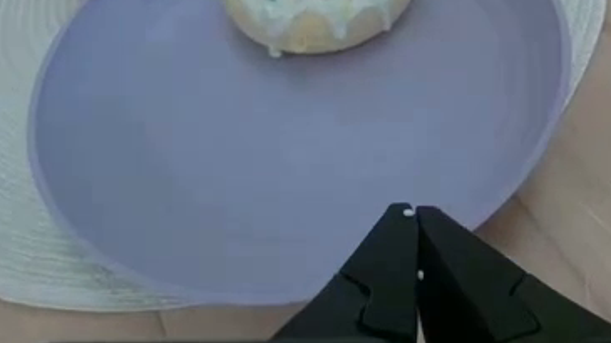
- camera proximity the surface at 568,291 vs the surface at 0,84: The surface at 568,291.
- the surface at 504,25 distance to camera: 19.9cm.
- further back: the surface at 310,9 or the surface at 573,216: The surface at 310,9.
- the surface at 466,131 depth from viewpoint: 18.3cm.
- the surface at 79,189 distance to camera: 18.9cm.
